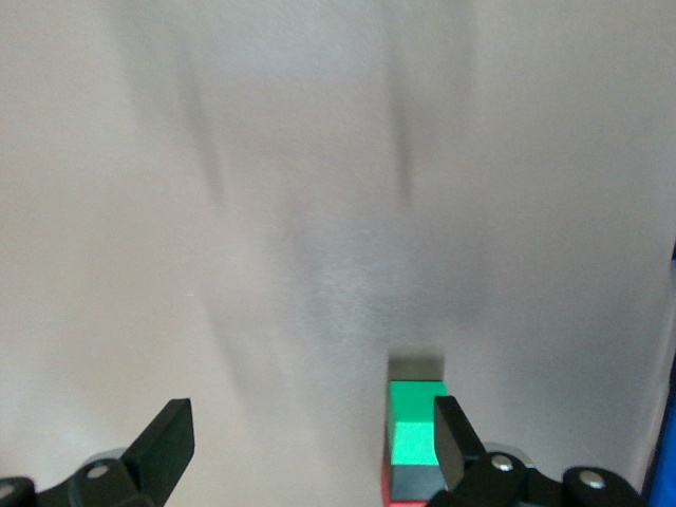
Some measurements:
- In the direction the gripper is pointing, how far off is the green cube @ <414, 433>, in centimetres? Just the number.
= 6.2
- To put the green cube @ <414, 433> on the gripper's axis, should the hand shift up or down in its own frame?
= down
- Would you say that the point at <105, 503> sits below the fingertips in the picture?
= yes
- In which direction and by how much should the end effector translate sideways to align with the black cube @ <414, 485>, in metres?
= 0.061 to the right
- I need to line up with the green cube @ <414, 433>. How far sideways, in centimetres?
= 5.4 to the right
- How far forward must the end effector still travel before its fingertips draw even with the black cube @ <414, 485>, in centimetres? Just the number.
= 9.6
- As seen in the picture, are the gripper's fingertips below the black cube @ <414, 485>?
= no
